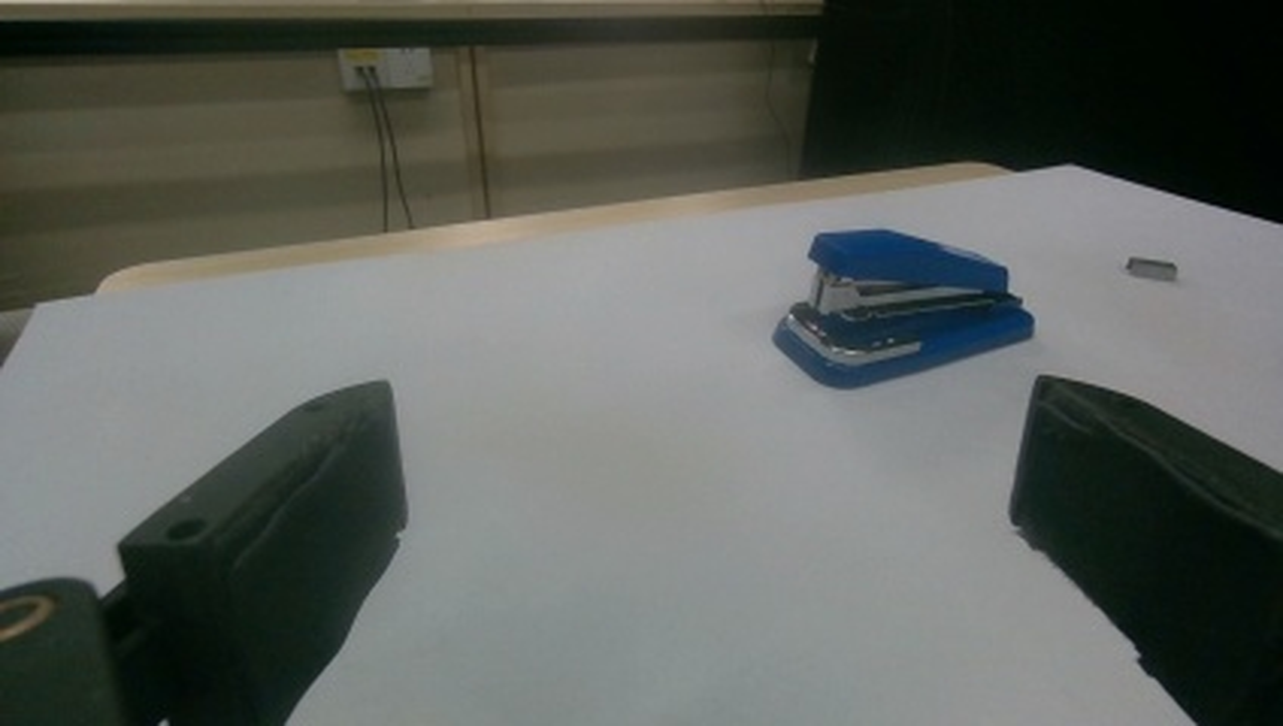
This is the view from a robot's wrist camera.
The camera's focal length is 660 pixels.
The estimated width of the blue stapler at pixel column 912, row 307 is 6 centimetres.
